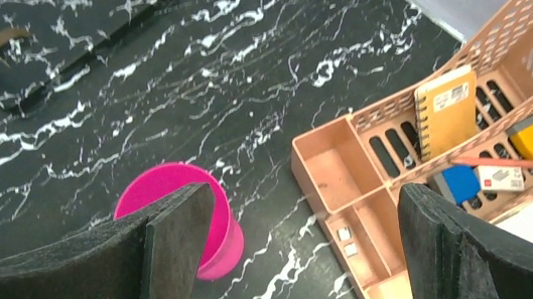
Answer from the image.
Is the notebook at 444,101 closer to the image's right edge than to its left edge?
Options: no | yes
Answer: yes
Suppose a camera move to centre the notebook at 444,101 is too small. Which side of centre will the notebook at 444,101 still be on, right or left?
Options: left | right
Answer: right
